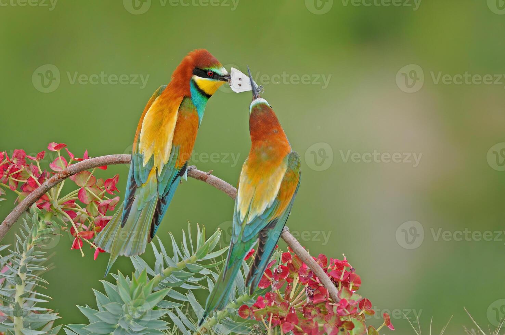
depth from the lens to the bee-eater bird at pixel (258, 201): approx. 29.3in
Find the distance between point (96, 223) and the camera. approx. 30.7in
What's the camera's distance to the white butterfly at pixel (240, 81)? approx. 30.9in
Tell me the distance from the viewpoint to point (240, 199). approx. 29.2in
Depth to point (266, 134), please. approx. 30.6in
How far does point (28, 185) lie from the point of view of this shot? approx. 31.6in
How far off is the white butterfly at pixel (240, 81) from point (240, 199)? approx. 5.1in
